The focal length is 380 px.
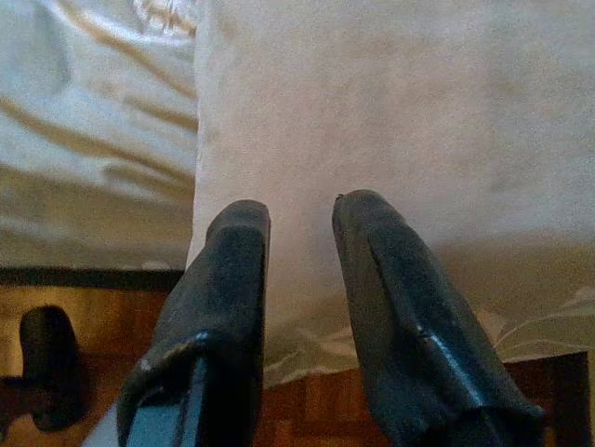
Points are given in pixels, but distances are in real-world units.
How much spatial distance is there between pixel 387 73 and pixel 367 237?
0.307 ft

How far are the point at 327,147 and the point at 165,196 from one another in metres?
0.12

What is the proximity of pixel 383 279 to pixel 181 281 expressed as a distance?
0.114 feet

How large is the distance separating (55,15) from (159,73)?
3.32 inches

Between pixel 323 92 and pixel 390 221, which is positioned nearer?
pixel 390 221

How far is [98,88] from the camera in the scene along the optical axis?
234mm

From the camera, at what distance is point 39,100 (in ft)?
0.77

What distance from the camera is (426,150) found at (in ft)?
0.46

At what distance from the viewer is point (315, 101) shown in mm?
153

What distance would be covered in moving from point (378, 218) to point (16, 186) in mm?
249

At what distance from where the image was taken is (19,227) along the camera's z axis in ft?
0.78

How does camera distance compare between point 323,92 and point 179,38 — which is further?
point 179,38

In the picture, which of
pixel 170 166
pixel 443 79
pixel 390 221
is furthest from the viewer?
pixel 170 166

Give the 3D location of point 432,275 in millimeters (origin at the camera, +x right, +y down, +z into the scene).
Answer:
(22, 9, 61)

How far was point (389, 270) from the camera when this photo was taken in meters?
0.06

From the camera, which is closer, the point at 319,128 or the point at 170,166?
the point at 319,128

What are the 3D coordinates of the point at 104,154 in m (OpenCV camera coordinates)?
(-0.122, -0.040, 0.230)

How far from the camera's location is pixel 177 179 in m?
0.22

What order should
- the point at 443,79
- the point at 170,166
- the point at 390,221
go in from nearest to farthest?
the point at 390,221, the point at 443,79, the point at 170,166

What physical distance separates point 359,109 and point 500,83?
5.1 centimetres

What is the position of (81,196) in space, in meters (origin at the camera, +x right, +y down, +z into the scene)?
(-0.139, -0.014, 0.233)

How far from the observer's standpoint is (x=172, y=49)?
9.10 inches

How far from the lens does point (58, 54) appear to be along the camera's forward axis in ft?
0.78
